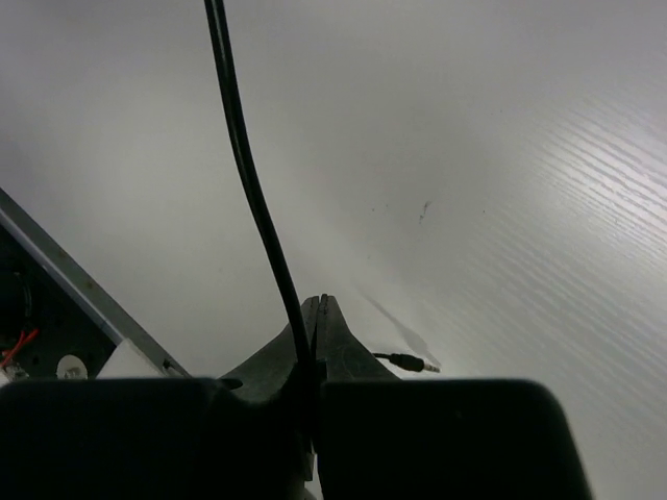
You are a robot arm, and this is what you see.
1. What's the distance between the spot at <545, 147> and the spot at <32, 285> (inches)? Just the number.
14.6
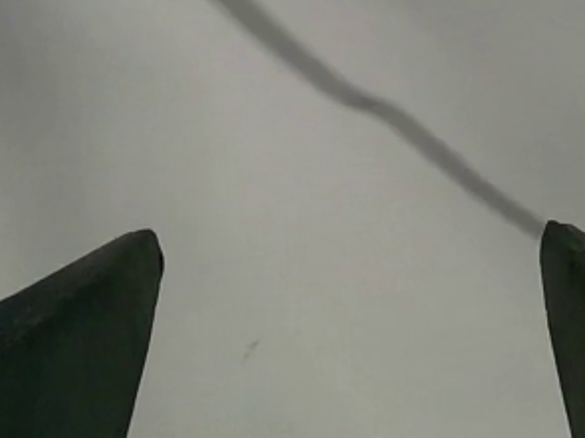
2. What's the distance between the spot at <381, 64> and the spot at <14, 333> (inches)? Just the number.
15.3
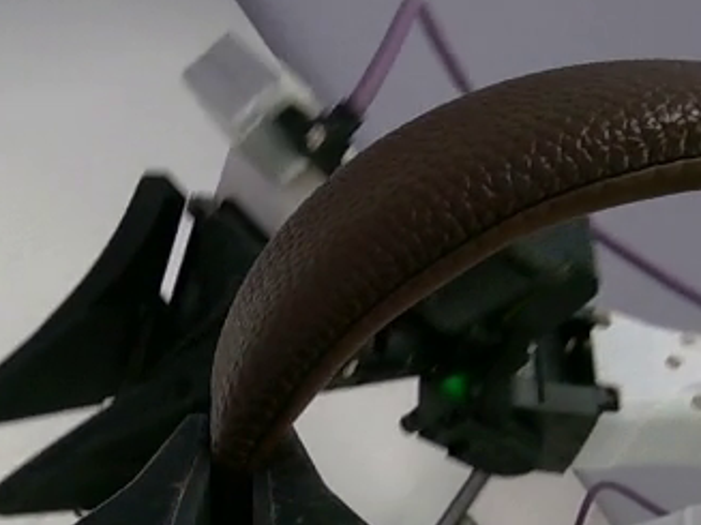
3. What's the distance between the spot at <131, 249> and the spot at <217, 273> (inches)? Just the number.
1.4
